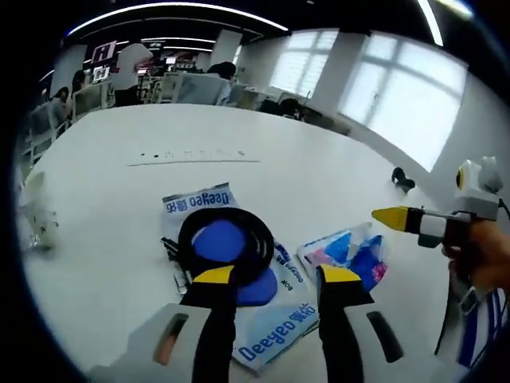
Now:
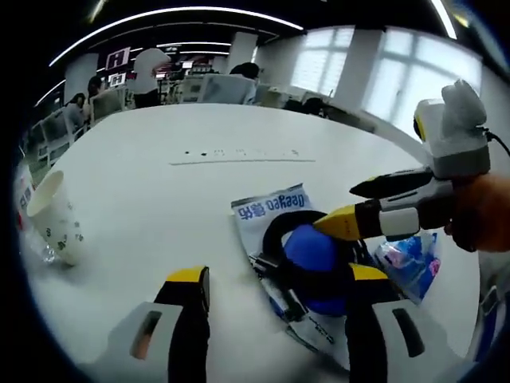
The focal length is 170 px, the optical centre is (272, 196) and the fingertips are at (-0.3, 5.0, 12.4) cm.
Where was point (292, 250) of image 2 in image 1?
[201, 241]
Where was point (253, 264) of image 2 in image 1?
[168, 249]
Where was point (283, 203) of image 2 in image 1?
[206, 200]
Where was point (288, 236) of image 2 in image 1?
[203, 229]
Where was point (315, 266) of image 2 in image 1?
[216, 256]
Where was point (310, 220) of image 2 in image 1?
[226, 216]
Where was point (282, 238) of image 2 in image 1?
[199, 230]
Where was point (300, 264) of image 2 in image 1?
[201, 253]
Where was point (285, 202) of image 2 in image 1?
[208, 199]
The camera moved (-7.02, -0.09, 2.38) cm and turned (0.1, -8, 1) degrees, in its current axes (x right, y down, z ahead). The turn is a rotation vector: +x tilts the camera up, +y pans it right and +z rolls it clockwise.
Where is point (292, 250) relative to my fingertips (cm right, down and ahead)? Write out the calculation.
Same point in image 1: (201, 241)
Lens distortion: too large to triangulate
Depth by eye ~ 15.4 cm
Right of the camera ~ 2.0 cm
Down from the camera ~ 5.1 cm
From the fingertips = (right, down, depth) - fingertips = (2.0, 5.1, 15.4) - (-0.3, 5.0, 12.4) = (2.3, 0.1, 3.0) cm
If I closed now, would that point be between the fingertips? no
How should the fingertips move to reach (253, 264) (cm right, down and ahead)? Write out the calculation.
Same point in image 1: (168, 249)
Lens distortion: too large to triangulate
Depth by eye ~ 13.6 cm
Right of the camera ~ -1.6 cm
Down from the camera ~ 5.8 cm
From the fingertips = (right, down, depth) - fingertips = (-1.6, 5.8, 13.6) - (-0.3, 5.0, 12.4) = (-1.3, 0.8, 1.2) cm
If I closed now, would that point be between the fingertips? maybe
